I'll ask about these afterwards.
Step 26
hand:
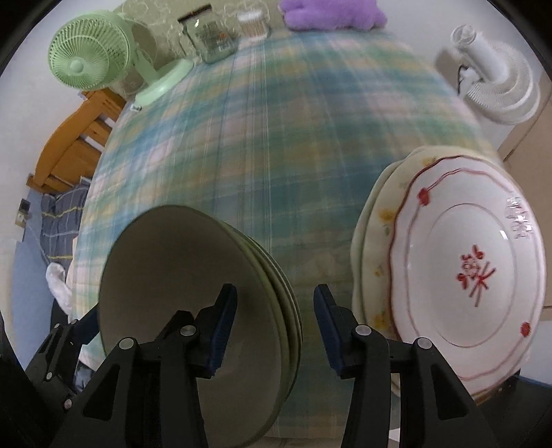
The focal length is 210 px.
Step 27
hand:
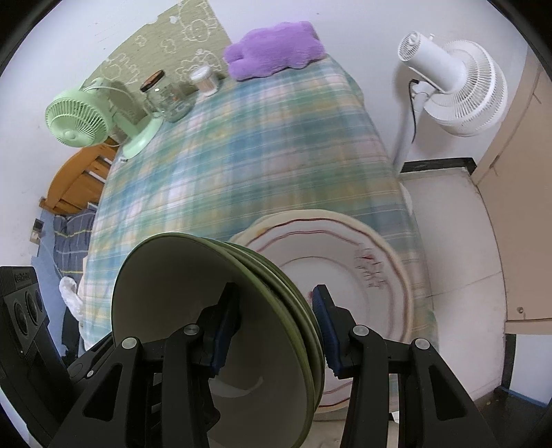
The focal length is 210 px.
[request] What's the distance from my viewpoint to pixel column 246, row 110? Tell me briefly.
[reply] Looks like 363 millimeters.
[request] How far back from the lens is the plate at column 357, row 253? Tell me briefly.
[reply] About 189 millimeters from the camera.
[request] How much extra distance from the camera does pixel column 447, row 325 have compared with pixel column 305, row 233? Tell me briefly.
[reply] 456 millimeters farther.
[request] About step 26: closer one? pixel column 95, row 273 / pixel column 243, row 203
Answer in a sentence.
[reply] Pixel column 243, row 203 is the nearer one.
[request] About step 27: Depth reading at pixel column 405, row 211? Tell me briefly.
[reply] About 222 millimeters.
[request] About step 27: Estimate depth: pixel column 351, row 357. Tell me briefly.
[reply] Approximately 64 millimeters.
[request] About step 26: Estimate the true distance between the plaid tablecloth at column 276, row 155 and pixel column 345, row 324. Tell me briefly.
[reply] Around 178 millimeters, point to point.
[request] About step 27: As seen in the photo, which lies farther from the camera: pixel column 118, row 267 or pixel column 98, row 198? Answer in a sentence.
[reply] Pixel column 98, row 198 lies farther out.
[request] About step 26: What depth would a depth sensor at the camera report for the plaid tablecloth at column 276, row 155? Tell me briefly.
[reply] Looks like 209 millimeters.
